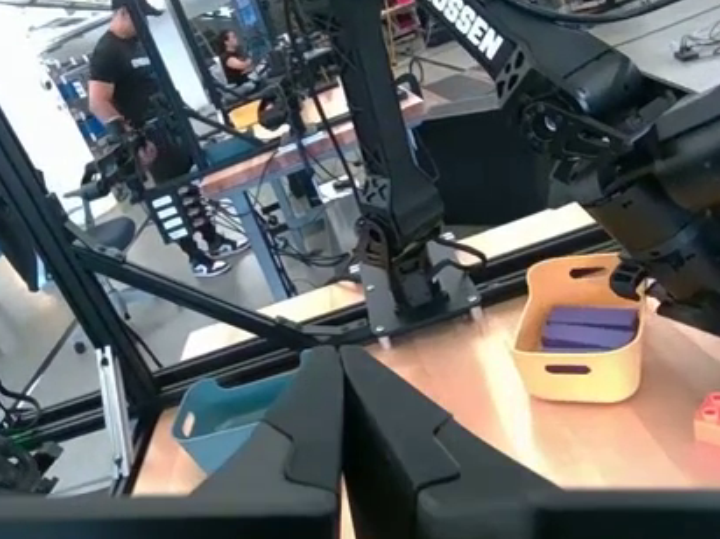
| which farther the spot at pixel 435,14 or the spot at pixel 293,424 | The spot at pixel 435,14 |
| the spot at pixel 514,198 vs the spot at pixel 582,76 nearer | The spot at pixel 582,76 |
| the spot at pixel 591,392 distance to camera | 47 centimetres |
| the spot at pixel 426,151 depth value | 265 centimetres |
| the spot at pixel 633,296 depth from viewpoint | 50 centimetres |
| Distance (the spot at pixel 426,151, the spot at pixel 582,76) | 231 centimetres |
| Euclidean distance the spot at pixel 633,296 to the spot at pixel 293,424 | 49 centimetres |
